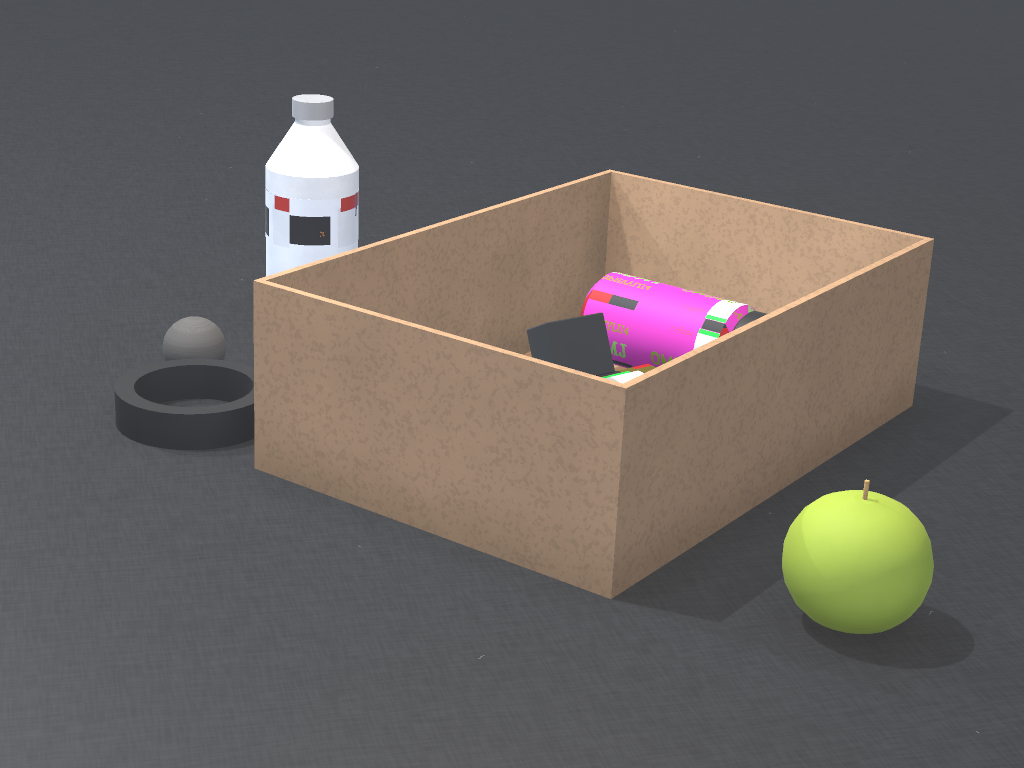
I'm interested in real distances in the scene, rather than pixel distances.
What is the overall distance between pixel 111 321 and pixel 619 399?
0.551 m

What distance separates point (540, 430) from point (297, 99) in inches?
18.02

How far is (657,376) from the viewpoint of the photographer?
94.3 cm

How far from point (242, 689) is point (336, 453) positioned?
22.5 cm

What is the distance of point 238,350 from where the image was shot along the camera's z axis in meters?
1.296

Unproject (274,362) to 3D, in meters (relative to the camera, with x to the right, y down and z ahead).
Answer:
(-0.140, -0.013, 1.067)

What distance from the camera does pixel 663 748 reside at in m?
0.826

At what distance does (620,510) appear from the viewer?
94.6cm

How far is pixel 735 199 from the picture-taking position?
1.286m

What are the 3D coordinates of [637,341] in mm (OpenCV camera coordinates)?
(84, -29, 1214)

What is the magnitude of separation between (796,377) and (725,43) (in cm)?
157.2

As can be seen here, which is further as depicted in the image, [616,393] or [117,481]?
[117,481]

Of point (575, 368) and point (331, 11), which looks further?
point (331, 11)

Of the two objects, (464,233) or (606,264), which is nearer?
(464,233)

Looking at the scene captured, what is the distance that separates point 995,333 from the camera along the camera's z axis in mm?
1407

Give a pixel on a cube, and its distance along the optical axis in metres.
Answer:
(574, 344), 1.143 metres

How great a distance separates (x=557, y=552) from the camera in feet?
3.198

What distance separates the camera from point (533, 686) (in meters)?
0.872
